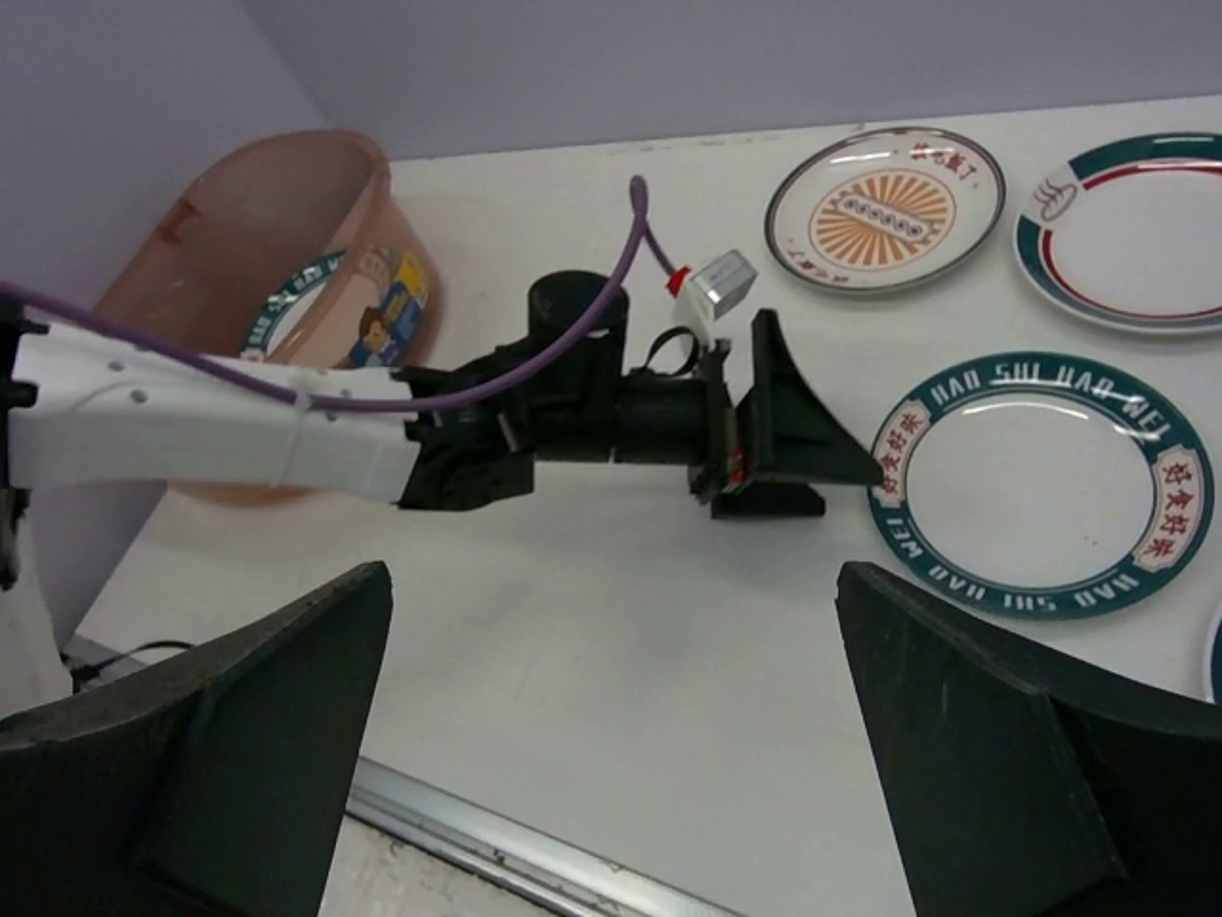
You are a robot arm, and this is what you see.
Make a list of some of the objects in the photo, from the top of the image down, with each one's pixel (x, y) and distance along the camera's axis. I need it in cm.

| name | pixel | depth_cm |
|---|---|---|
| orange patterned white plate | [888, 209] | 66.9 |
| green rimmed white plate | [1125, 234] | 57.4 |
| pink plastic bin | [298, 249] | 91.8 |
| green rimmed white plate | [1022, 484] | 50.3 |

